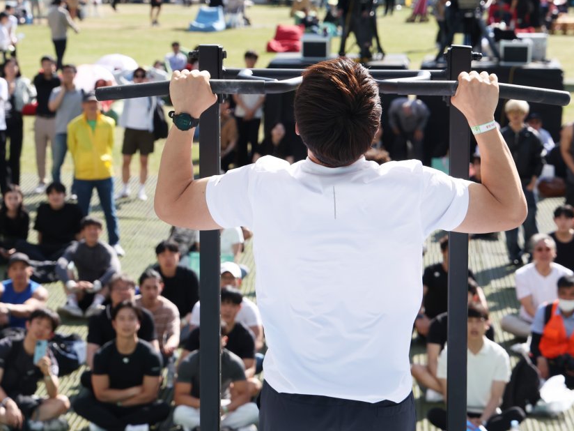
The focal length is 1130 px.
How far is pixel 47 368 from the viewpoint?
7608 mm

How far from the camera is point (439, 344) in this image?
7.76 m

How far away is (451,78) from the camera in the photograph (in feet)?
10.2

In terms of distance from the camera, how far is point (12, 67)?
554 inches

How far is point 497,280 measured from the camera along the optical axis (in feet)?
35.0

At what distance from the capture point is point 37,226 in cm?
1110

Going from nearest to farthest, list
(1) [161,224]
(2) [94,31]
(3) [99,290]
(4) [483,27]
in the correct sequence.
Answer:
(3) [99,290]
(1) [161,224]
(4) [483,27]
(2) [94,31]

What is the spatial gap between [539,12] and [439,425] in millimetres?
22961

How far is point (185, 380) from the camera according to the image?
24.9ft

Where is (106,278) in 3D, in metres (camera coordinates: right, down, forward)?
(-1.57, 0.55, 9.92)

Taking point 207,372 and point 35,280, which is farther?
point 35,280

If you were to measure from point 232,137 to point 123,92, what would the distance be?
11.1 meters

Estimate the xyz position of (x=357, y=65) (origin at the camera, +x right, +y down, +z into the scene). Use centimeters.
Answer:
(16, -35, 262)

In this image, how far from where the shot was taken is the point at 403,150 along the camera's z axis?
13767mm

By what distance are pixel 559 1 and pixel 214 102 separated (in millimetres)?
32297

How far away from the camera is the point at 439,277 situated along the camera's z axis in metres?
8.79

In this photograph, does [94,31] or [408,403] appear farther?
[94,31]

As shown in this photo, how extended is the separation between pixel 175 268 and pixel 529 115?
6.59 m

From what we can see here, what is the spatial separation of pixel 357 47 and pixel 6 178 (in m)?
12.4

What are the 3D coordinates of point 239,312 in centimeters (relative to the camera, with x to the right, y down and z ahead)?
(-34, 70, 819)

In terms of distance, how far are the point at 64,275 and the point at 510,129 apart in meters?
4.43

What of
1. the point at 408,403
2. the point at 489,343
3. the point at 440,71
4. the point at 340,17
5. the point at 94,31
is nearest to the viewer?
the point at 408,403

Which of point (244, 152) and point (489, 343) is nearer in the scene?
point (489, 343)
